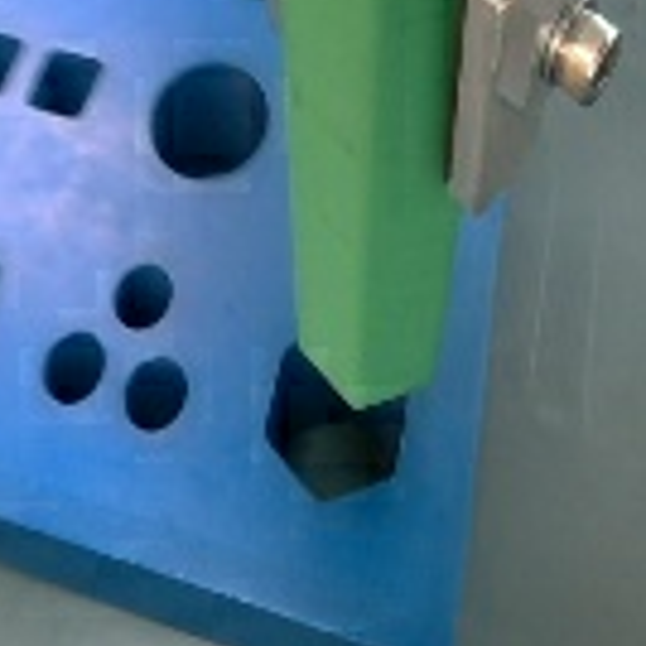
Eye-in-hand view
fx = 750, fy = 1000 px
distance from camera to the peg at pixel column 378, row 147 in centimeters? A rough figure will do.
12
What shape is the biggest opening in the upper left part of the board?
Round, like a circle
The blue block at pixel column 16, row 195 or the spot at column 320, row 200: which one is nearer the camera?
spot at column 320, row 200
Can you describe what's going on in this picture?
A long green piece with flat sides is held above a blue board that has holes of several shapes cut into it. The tip of the green piece is close to an angular hole near the board's right edge. A metal part with a bolt is at the upper right, beside a plain grey surface.
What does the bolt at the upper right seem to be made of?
It seems to be made of shiny metal.
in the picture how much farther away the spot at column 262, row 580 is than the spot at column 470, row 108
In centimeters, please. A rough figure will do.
9
